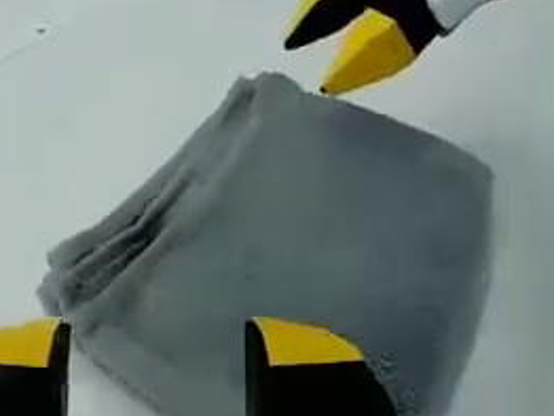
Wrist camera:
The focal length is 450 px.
Check which of the spot at pixel [231, 216] and the spot at pixel [176, 20] is farther from the camera. Answer in a sentence.

Comparing the spot at pixel [176, 20] and the spot at pixel [231, 216], the more distant object is the spot at pixel [176, 20].

Can you tell how far the spot at pixel [269, 224] is from the camera? Answer in a sentence.

Looking through the camera, the spot at pixel [269, 224] is about 205 millimeters away.

Tell me if the spot at pixel [265, 58] is farther away than the folded grey towel at [290, 241].

yes

what depth is the spot at pixel [271, 193] at
Answer in a sentence.

Judging by eye, the spot at pixel [271, 193] is 217 millimeters from the camera.

What is the direct line distance between the spot at pixel [271, 193] and the folded grey towel at [290, 241]? Answer in a sentence.

A straight line from the spot at pixel [271, 193] to the folded grey towel at [290, 241] would be 29 millimeters long.

